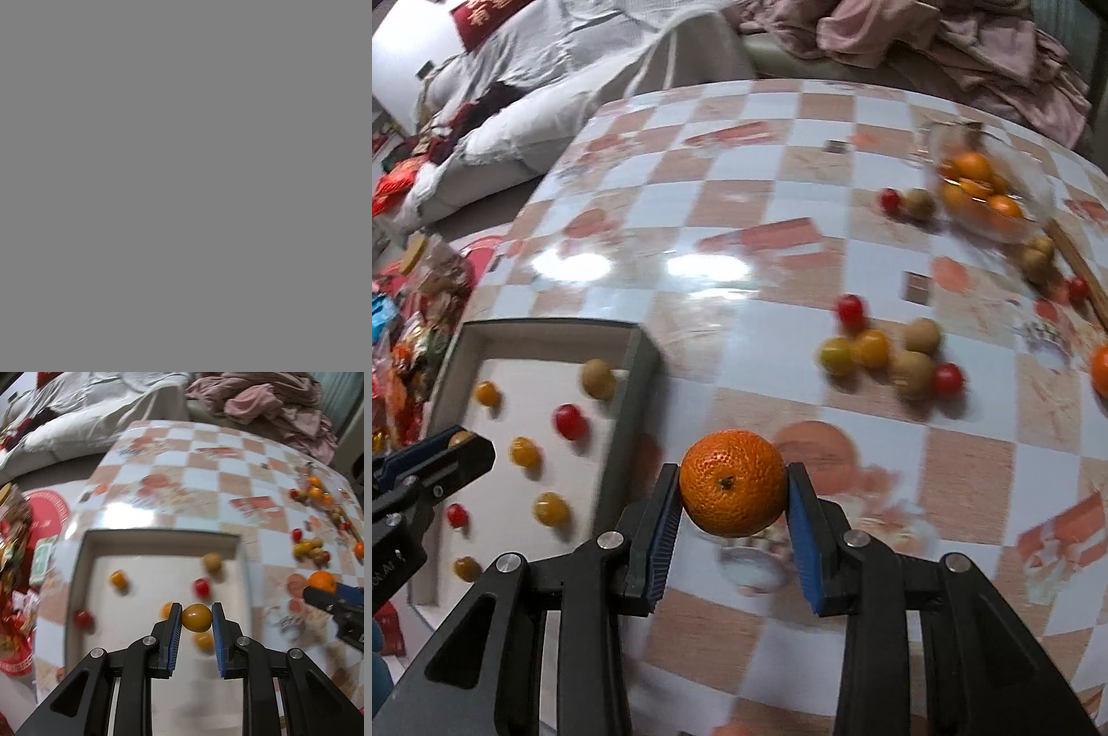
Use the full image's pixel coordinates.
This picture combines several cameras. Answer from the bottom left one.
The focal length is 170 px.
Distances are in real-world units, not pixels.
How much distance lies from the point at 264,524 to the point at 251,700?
27.2 cm

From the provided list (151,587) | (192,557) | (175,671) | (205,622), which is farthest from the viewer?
(192,557)

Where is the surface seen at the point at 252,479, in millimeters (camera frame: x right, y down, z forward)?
(141, -157, 313)

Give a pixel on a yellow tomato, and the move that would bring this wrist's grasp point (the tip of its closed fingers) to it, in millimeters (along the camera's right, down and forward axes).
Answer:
[197,617], offset (-1, 1, -17)

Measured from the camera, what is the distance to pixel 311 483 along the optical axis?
0.303 m

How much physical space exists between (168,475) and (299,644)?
362 mm

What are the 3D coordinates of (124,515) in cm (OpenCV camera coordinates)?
(-9.2, -6.2, 26.1)

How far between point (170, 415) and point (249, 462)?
0.700m

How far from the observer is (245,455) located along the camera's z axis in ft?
1.162

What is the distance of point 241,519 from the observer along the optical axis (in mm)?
266

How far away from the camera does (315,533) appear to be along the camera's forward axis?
0.266 m

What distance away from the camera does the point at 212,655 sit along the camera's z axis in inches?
6.90

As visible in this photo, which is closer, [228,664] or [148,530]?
[228,664]

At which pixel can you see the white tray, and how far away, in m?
(156, 535), 0.219 m

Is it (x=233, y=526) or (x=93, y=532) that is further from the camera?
(x=233, y=526)

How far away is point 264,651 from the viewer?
0.209 ft

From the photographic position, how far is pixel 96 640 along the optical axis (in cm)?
17.6

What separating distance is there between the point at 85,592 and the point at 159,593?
103mm

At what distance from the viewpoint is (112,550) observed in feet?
0.760
